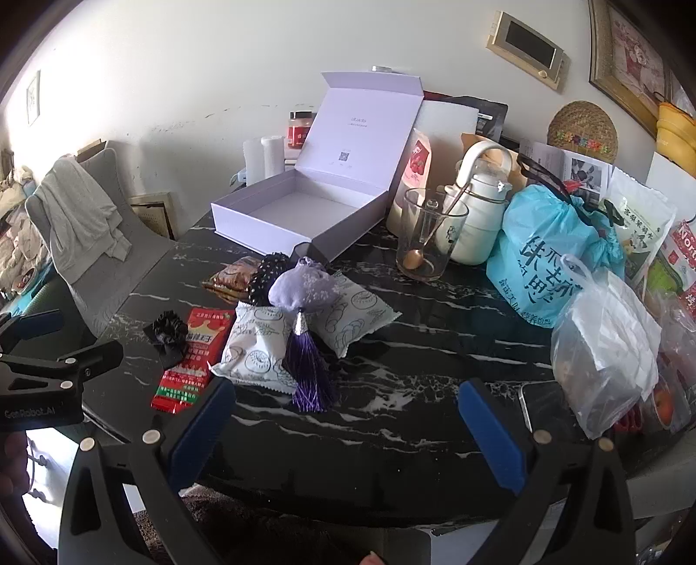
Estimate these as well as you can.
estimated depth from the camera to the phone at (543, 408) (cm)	22.1
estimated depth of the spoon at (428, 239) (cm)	31.7
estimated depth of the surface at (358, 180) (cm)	48.2
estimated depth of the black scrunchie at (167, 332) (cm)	25.5
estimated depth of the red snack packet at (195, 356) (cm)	24.5
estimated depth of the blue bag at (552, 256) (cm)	25.1
